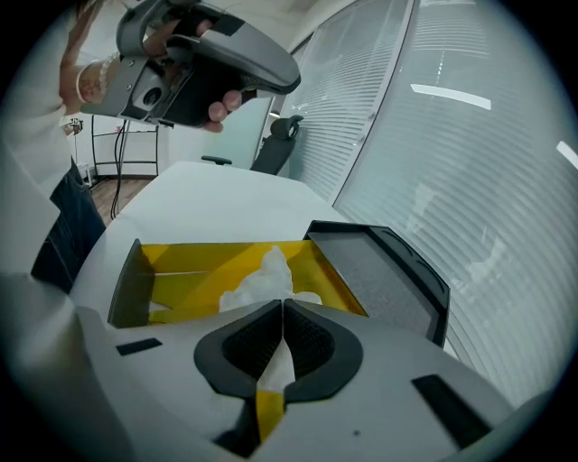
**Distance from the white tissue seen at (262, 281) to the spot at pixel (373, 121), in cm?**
That's roughly 57.0 cm.

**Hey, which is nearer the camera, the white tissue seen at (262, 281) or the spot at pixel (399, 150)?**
The white tissue seen at (262, 281) is closer to the camera.

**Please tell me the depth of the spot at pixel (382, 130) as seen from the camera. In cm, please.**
About 33.5 cm.

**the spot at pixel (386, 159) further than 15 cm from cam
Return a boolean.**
true

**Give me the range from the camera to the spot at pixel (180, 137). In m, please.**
Around 1.398 m.

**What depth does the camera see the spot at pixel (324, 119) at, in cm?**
The camera is 58.1 cm from the spot at pixel (324, 119).

